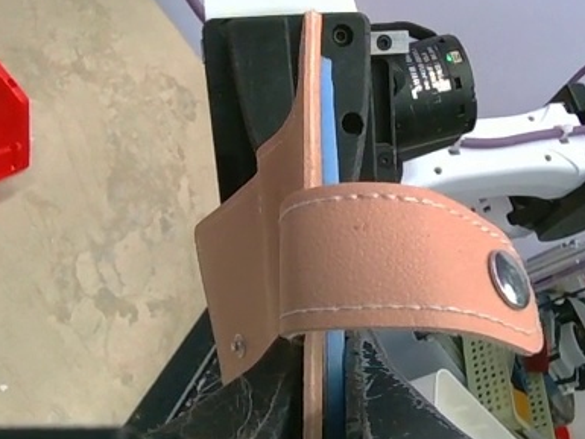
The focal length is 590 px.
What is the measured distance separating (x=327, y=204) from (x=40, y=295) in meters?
0.495

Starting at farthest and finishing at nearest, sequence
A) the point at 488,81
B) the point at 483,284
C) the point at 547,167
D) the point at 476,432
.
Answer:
the point at 476,432 → the point at 488,81 → the point at 547,167 → the point at 483,284

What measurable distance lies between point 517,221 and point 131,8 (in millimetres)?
577

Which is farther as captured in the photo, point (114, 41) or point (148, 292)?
point (114, 41)

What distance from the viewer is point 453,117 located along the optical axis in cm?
30.8

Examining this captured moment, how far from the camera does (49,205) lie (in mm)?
575

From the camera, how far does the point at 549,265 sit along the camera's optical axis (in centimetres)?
87.8

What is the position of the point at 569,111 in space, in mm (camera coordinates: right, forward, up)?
(216, 440, 85)

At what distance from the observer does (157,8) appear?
84.8 centimetres

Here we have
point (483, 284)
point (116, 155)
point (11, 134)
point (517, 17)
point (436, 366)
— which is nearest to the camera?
point (483, 284)

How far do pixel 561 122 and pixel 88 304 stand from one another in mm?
437

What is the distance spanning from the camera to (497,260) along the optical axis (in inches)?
3.34

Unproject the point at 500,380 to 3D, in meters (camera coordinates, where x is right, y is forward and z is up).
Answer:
(0.374, 1.021, -0.290)

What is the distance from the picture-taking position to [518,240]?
0.902m

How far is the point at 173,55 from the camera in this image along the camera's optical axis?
83.0cm

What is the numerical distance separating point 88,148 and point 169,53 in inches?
9.48

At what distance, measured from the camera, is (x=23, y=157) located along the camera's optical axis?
526 mm

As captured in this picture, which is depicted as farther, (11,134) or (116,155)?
(116,155)

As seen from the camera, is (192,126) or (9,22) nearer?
(9,22)

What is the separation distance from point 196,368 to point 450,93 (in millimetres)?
429

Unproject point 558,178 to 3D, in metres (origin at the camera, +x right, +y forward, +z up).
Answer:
(0.202, 0.429, 0.031)

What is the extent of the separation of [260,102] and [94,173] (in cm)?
46.3

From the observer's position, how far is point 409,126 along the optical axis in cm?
30.7
